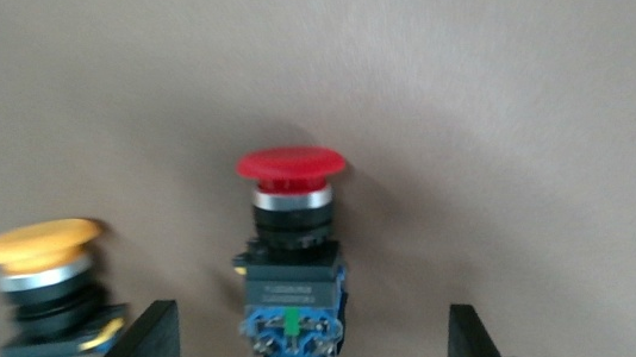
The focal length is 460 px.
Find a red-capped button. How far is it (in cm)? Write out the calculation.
Pixel: (291, 169)
Edges: (237, 170), (340, 170)
Size in pixels = 340 - 237 = 103 px
Real size ≈ 3.7 cm
Distance = focal length · real size / size in pixels = 460 · 3.7 / 103 = 16.5 cm
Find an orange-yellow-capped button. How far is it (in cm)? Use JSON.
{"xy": [42, 246], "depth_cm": 16.3}
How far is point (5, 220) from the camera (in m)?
0.195
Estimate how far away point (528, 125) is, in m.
0.179
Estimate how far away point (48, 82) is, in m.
0.188
